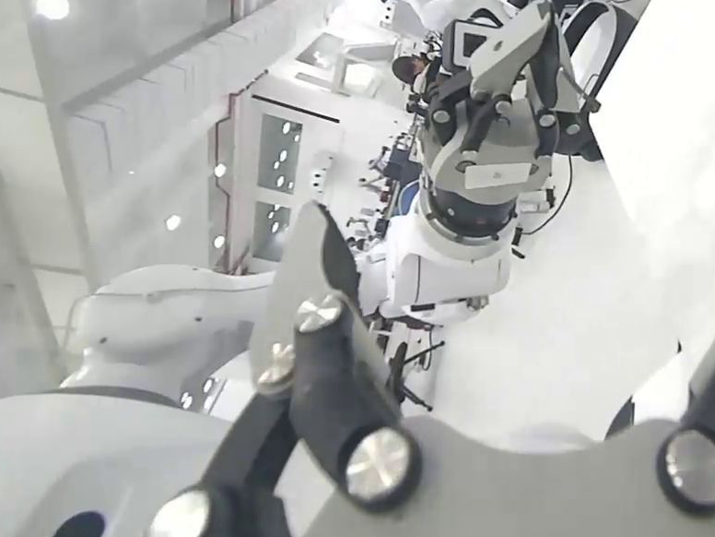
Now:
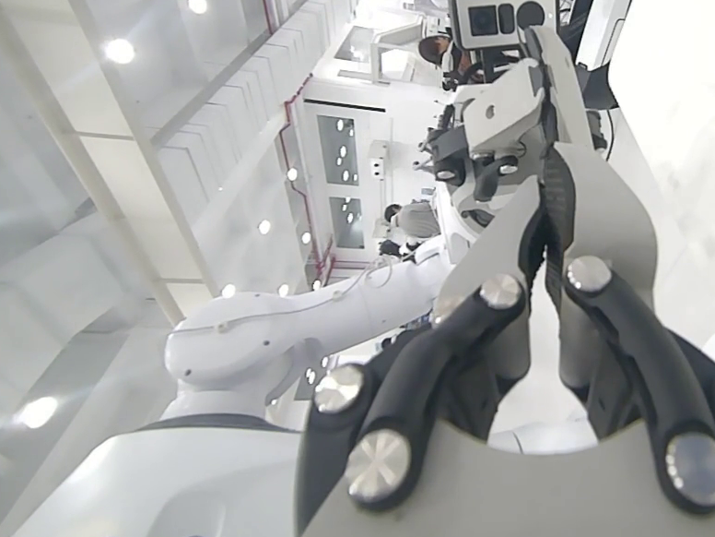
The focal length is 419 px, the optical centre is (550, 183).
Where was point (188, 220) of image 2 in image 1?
[82, 201]
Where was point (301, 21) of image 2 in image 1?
[268, 17]
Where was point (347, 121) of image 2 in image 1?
[295, 125]
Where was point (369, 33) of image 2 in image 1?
[338, 43]
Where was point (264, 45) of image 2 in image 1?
[222, 32]
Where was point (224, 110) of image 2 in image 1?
[158, 89]
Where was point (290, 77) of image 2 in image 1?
[242, 69]
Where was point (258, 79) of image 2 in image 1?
[206, 65]
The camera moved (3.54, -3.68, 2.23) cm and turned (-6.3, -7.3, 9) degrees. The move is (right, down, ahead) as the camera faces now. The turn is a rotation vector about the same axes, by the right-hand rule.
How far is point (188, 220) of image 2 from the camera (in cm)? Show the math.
Same point in image 1: (82, 201)
Lens distortion: too large to triangulate
Estimated depth ≈ 447.7 cm
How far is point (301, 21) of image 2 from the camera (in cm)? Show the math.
Same point in image 1: (268, 17)
Lens distortion: small
Without the rotation = (268, 17) rotated by (6.3, 7.3, -9) degrees = (305, 18)
Disparity in x = 305 − 301 = 4 px, too small to triangulate
Estimated depth ≈ 528.5 cm
